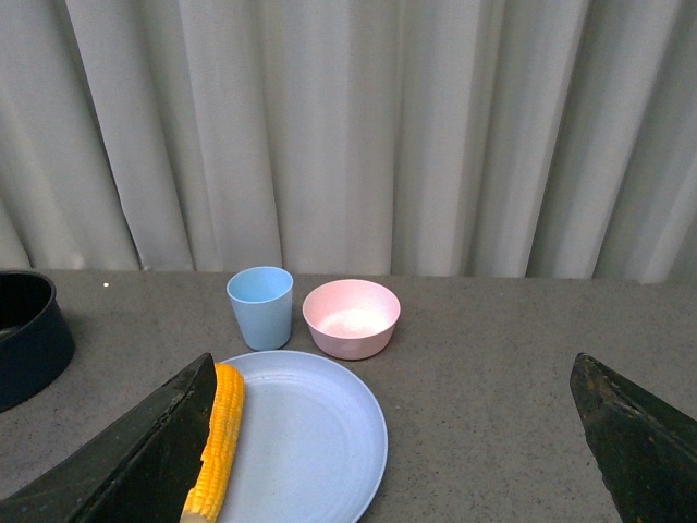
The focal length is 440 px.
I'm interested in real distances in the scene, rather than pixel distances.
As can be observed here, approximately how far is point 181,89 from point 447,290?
18.16 inches

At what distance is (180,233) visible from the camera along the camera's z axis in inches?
26.32

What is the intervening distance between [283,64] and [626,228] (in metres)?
0.56

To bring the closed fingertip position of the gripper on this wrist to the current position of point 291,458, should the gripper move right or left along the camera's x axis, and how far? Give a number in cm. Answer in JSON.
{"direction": "left", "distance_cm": 6.2}

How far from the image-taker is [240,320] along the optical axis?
0.51 m

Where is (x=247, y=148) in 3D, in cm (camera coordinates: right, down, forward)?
(-13.5, -15.7, 57.6)

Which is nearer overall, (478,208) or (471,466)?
(471,466)

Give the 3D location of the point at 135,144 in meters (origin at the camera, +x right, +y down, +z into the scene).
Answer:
(-0.280, -0.161, 0.566)

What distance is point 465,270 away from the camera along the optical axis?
71.9 cm

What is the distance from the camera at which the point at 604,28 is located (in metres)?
0.52

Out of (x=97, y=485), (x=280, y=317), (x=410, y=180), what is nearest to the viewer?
(x=97, y=485)

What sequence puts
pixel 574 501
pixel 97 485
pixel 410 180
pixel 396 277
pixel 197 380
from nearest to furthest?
pixel 97 485 → pixel 197 380 → pixel 574 501 → pixel 410 180 → pixel 396 277

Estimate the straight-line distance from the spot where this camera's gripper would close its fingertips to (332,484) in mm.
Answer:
325

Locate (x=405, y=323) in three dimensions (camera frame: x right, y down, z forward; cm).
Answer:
(7.6, 7.5, 58.1)

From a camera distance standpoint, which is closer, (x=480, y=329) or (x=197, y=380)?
(x=197, y=380)

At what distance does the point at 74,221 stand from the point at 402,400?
21.81 inches

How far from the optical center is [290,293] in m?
0.51

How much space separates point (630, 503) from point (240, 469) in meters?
0.37

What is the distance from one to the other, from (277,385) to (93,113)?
447 mm

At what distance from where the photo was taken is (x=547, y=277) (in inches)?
27.89

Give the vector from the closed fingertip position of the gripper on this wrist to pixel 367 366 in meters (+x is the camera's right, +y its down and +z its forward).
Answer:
(0.014, 0.095, 0.410)

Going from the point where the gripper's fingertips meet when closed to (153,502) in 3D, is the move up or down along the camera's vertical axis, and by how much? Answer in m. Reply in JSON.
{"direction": "down", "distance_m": 0.019}

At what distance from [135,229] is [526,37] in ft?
1.96

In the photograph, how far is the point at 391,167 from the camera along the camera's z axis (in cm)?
61.3

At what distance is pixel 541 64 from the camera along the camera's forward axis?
1.751ft

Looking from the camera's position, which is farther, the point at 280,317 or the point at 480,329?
the point at 480,329

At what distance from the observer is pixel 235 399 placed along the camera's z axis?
419 millimetres
